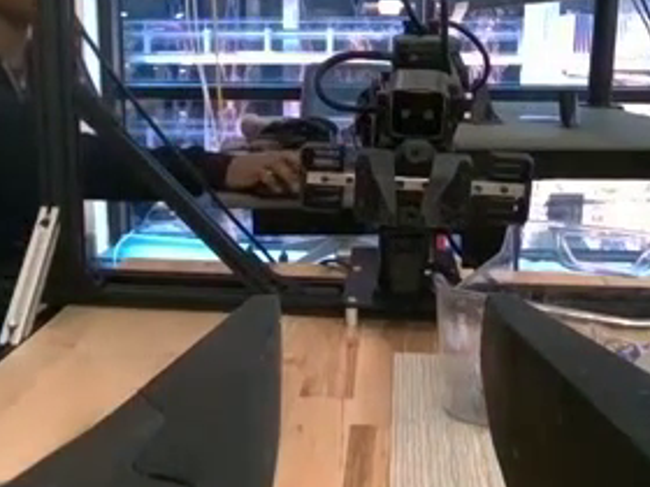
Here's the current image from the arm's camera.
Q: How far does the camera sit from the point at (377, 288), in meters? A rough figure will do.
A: 0.8 metres
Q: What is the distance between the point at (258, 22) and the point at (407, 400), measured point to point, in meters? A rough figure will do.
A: 2.8 metres
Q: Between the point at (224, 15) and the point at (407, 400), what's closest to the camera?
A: the point at (407, 400)
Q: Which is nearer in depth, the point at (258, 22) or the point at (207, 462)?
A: the point at (207, 462)
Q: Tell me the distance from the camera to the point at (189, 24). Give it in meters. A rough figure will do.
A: 3.1 metres
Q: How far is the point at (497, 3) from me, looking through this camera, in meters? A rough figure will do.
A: 1.4 metres
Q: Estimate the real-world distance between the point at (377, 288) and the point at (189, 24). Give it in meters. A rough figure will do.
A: 2.6 metres
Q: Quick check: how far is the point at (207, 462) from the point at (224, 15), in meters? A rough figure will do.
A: 3.2 metres
